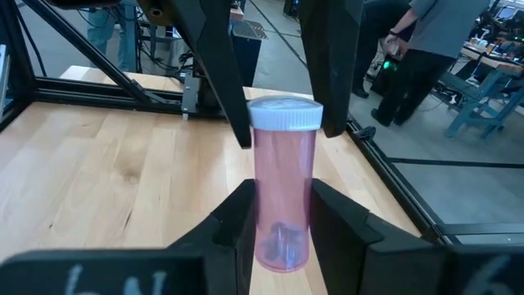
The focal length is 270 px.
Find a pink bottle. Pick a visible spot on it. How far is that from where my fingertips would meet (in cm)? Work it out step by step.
Where the fingertips would meet: pixel (286, 191), depth ≈ 10.9 cm
Pink bottle: pixel (286, 115), depth ≈ 8.7 cm
Forward = object depth - fingertip depth = 8.7 - 10.9 = -2.2 cm
Right of the fingertips ≈ -0.2 cm
Down from the fingertips ≈ -2.9 cm
Straight-line distance = √(forward² + right² + down²) = √((-2.2)² + (-0.2)² + (-2.9)²) = 3.6 cm
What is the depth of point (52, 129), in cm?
47.6
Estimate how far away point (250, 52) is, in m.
2.273
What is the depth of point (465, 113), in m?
2.874
